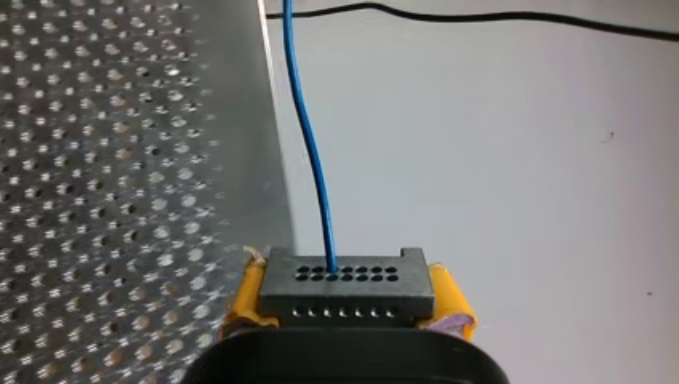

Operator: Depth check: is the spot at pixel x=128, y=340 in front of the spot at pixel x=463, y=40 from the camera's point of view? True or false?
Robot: true
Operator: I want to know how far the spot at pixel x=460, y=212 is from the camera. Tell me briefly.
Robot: It's roughly 39.2 cm from the lens.
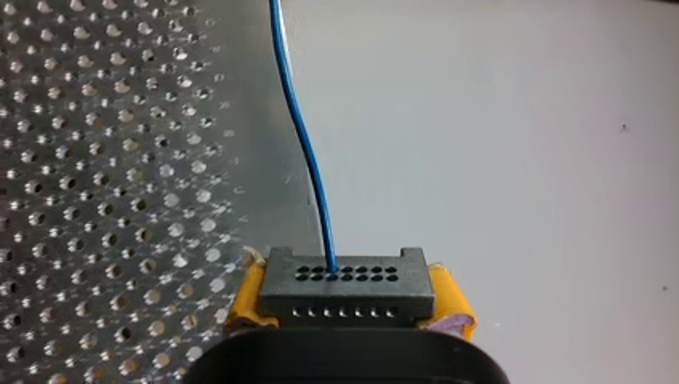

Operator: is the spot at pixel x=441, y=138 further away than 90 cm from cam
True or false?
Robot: false
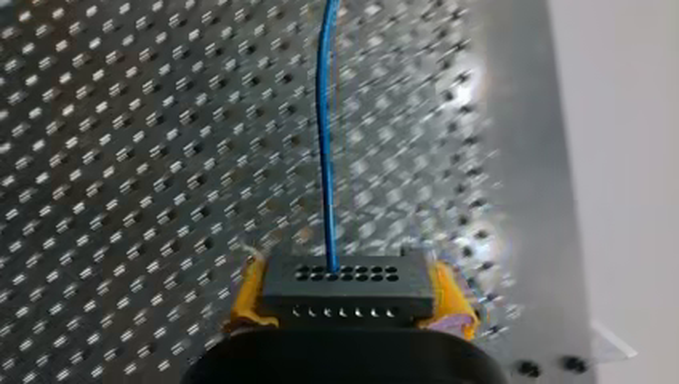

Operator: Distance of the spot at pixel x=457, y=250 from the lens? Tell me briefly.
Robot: 29.7 cm from the camera.
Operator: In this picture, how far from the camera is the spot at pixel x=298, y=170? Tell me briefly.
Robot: Looks like 29.6 cm.
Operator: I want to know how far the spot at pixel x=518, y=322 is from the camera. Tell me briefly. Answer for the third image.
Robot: Around 29.7 cm.
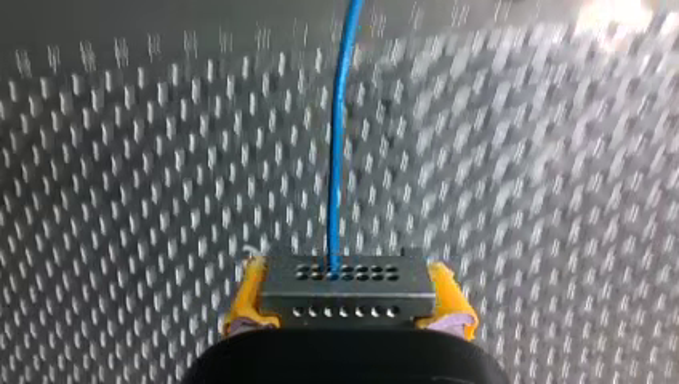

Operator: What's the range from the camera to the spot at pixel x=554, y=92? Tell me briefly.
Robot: The depth is 24.4 cm.
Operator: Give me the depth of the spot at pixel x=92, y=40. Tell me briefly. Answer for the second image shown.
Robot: That's 32.1 cm.
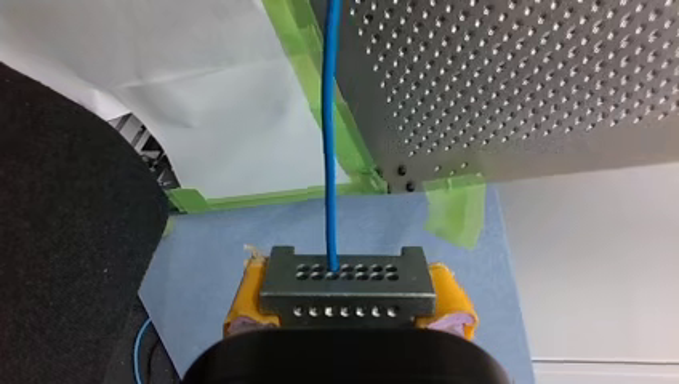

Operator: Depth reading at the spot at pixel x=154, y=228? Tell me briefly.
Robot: The camera is 72.1 cm from the spot at pixel x=154, y=228.
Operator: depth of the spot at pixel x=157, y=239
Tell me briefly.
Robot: I'd estimate 74.3 cm.
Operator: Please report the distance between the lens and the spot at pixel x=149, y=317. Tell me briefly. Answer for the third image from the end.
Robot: Close to 28.9 cm.
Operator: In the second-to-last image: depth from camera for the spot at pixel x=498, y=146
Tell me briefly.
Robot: I'd estimate 25.7 cm.
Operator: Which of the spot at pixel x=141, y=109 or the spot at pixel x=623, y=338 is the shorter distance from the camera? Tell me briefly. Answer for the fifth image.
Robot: The spot at pixel x=141, y=109 is closer.
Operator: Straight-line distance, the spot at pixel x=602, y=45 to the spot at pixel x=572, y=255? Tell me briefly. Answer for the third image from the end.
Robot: Looks like 13.5 cm.
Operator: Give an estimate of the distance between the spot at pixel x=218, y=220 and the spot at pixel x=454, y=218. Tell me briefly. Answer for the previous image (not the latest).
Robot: Estimated: 14.0 cm.
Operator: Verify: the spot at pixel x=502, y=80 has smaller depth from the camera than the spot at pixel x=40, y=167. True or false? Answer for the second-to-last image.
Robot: true
